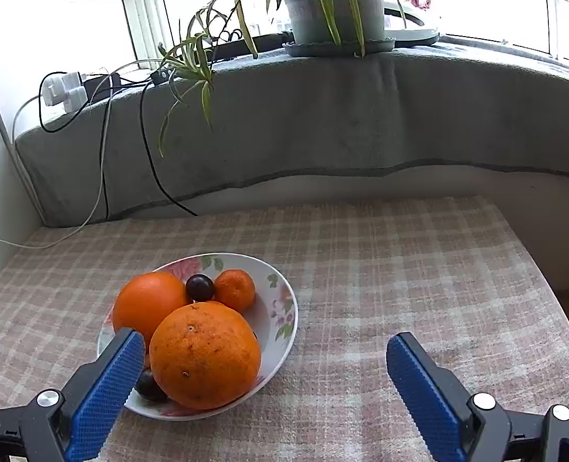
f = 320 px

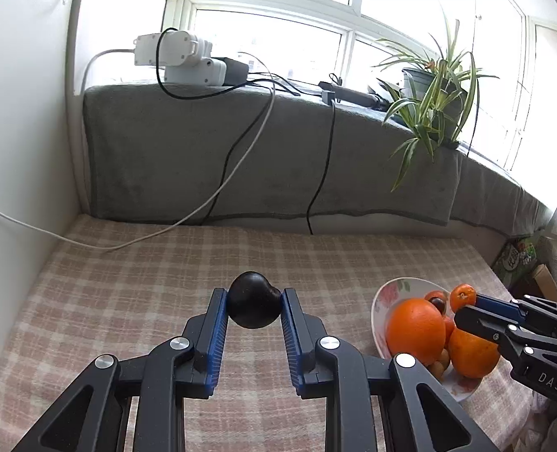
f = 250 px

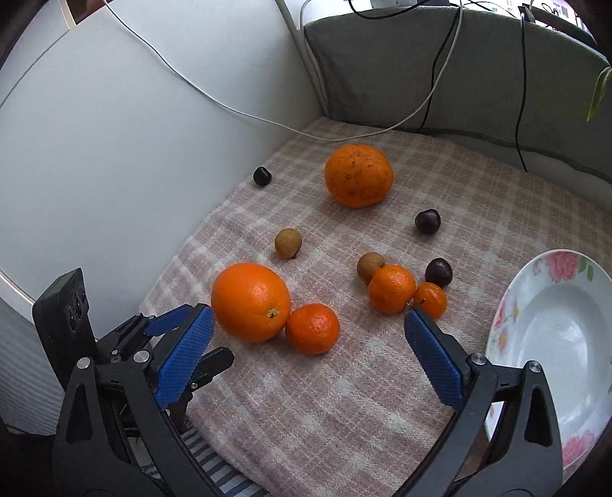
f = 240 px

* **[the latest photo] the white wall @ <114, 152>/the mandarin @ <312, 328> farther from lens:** the white wall
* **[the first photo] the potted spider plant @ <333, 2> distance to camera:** 28.7 cm
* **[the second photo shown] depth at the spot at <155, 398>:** 4.9 cm
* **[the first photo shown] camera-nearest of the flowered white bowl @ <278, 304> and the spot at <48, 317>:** the flowered white bowl @ <278, 304>
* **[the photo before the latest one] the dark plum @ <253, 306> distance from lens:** 10.7 cm
